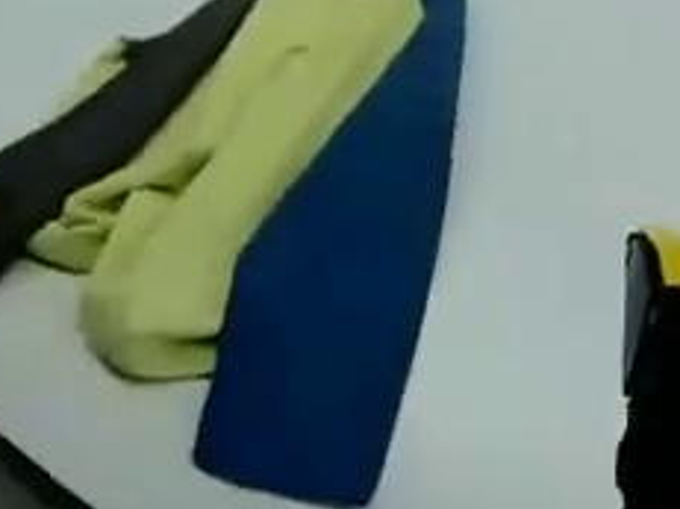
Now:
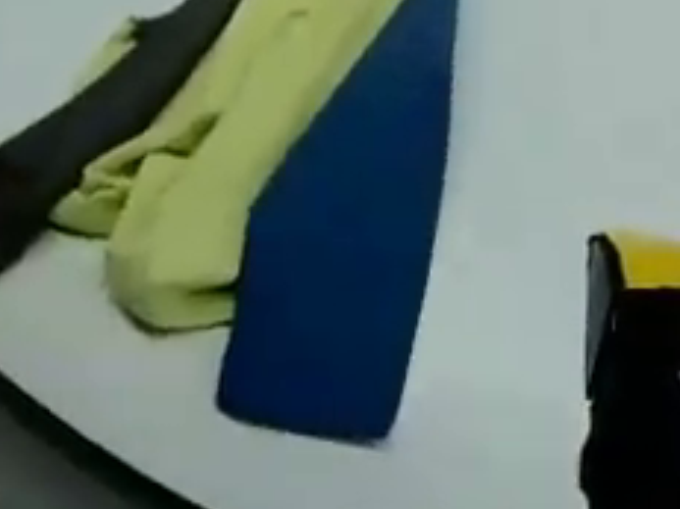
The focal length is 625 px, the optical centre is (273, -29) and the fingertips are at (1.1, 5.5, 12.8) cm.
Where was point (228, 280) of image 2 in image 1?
[211, 332]
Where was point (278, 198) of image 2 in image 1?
[267, 246]
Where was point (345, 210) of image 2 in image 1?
[338, 264]
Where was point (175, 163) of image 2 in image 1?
[161, 201]
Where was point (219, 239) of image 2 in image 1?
[203, 288]
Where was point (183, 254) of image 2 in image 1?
[165, 301]
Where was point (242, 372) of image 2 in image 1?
[222, 428]
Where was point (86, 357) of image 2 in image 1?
[59, 400]
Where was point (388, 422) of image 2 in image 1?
[370, 489]
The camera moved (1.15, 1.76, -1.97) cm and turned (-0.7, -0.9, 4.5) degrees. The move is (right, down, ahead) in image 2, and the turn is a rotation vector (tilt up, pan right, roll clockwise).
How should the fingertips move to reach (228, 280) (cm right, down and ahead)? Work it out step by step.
In image 1: (211, 332)
Lens distortion: too large to triangulate
Estimated depth ~ 29.4 cm
Right of the camera ~ -2.3 cm
Down from the camera ~ 16.0 cm
From the fingertips = (right, down, depth) - fingertips = (-2.3, 16.0, 29.4) - (1.1, 5.5, 12.8) = (-3.4, 10.5, 16.6) cm
Between the fingers? no
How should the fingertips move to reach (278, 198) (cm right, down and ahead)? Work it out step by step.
In image 1: (267, 246)
Lens distortion: too large to triangulate
Estimated depth ~ 33.3 cm
Right of the camera ~ 0.3 cm
Down from the camera ~ 12.7 cm
From the fingertips = (right, down, depth) - fingertips = (0.3, 12.7, 33.3) - (1.1, 5.5, 12.8) = (-0.8, 7.2, 20.5) cm
Between the fingers? no
